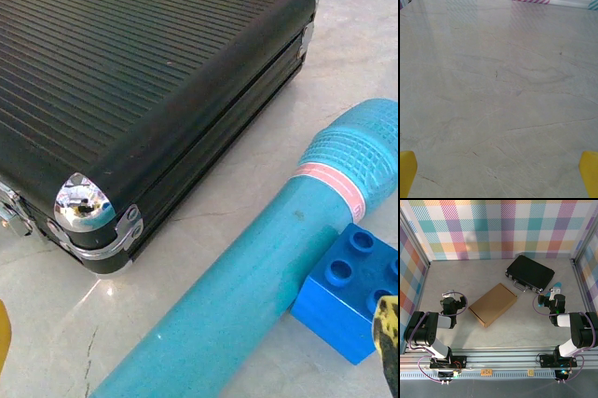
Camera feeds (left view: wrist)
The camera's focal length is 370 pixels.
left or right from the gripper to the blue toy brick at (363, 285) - Right.
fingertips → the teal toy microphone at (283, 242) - 0.064 m.
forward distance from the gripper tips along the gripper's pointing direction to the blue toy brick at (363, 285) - 0.031 m.
